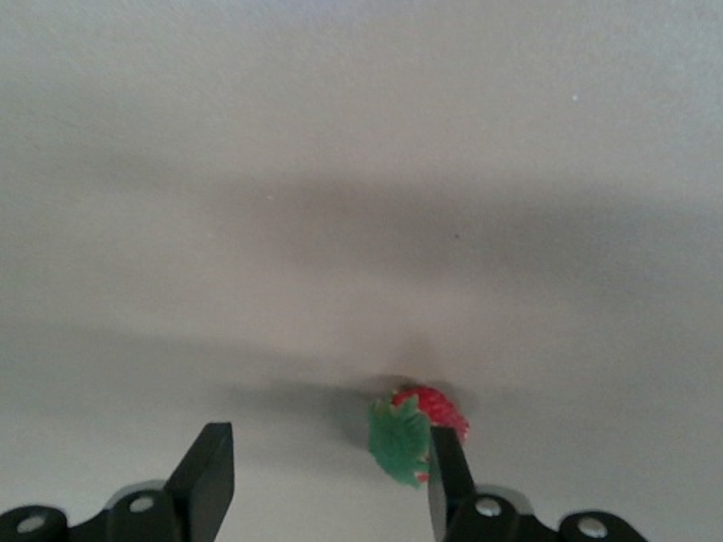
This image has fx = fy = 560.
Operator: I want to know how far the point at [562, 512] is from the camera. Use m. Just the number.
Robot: 0.222
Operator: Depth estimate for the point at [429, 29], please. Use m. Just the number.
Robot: 0.163
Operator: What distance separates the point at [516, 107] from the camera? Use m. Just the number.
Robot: 0.170
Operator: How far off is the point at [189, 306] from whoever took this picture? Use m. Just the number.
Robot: 0.192
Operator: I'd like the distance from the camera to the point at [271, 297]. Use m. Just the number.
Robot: 0.191
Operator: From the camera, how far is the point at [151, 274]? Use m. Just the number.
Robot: 0.188
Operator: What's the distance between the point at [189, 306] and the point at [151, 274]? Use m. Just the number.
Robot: 0.016
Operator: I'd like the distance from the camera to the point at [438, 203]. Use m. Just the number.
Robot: 0.180
